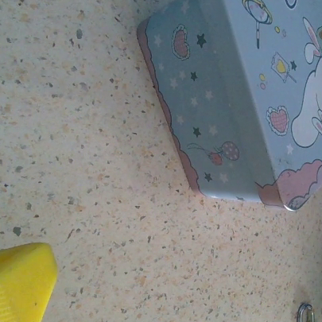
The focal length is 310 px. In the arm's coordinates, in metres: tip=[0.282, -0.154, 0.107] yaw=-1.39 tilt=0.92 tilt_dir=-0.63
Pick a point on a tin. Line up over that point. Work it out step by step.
Tin: pixel (267, 83)
Where the gripper would land: (82, 225)
Offset right in the picture ~ 0.058 m
Offset up in the picture ~ 0.072 m
Picture right, in the arm's axes = (cos(yaw), sin(yaw)) = (cos(-1.39), sin(-1.39)) = (0.180, -0.984)
Picture up, in the arm's axes = (-sin(yaw), cos(yaw)) = (0.984, 0.180)
Move = offset right * picture right + offset up * picture up = 0.058 * (0.180, -0.984) + 0.072 * (0.984, 0.180) = (0.081, -0.044) m
New position = tip + move = (0.282, -0.154) + (0.081, -0.044) = (0.363, -0.198) m
Length of the move = sqrt(0.081**2 + (-0.044)**2) = 0.092 m
Lined up already (within 0.02 m)? 0.092 >= 0.02, so no
